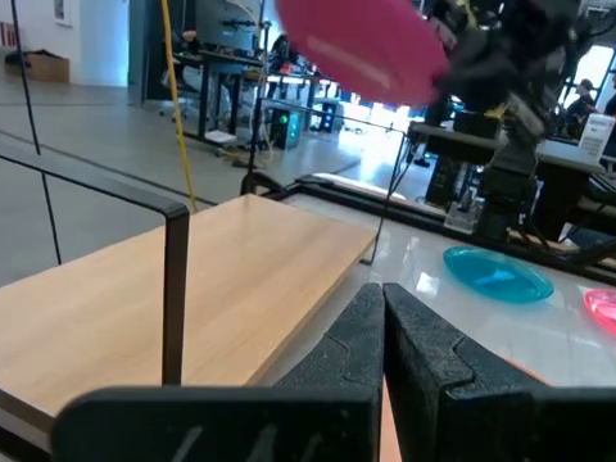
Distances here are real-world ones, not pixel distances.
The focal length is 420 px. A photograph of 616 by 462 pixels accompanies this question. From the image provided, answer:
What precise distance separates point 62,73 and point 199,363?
657.4 cm

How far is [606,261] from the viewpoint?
0.73 meters

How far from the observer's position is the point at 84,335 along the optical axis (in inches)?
11.76

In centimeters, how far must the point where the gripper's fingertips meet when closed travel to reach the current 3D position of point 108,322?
27.0

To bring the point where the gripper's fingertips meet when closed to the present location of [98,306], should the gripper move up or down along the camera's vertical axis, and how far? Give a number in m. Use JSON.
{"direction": "down", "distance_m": 0.038}

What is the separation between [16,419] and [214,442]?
0.30 metres

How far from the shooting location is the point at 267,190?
0.77m

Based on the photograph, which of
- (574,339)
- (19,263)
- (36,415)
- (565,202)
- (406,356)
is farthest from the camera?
(19,263)

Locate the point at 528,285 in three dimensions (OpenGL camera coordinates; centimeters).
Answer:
(31.3, -7.8, -56.5)

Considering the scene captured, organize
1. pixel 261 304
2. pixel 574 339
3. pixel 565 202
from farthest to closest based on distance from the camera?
1. pixel 565 202
2. pixel 574 339
3. pixel 261 304

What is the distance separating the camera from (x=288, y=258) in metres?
0.46

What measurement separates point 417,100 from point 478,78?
79mm

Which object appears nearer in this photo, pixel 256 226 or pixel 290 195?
pixel 256 226

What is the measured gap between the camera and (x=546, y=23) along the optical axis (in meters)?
0.39

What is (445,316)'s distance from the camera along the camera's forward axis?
0.49 meters

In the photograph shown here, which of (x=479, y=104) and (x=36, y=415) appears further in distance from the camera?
(x=479, y=104)

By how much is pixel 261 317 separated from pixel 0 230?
250.1 centimetres

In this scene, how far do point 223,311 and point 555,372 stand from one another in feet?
1.14

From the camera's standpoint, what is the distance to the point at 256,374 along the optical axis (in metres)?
0.29

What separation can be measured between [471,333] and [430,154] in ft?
2.50

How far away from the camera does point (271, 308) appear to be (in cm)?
36.4

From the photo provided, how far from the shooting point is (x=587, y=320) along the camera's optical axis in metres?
0.53

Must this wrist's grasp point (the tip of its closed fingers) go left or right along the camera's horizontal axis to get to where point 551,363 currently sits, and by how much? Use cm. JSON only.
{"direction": "right", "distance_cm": 24.6}

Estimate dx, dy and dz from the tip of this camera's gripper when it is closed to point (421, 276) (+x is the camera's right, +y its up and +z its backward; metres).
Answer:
(0.141, -0.044, -0.468)

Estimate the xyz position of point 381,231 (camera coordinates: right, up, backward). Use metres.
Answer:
(0.128, -0.001, -0.710)

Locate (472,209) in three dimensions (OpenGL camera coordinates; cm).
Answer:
(32.8, 4.2, -80.1)

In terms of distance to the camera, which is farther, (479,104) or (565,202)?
(565,202)
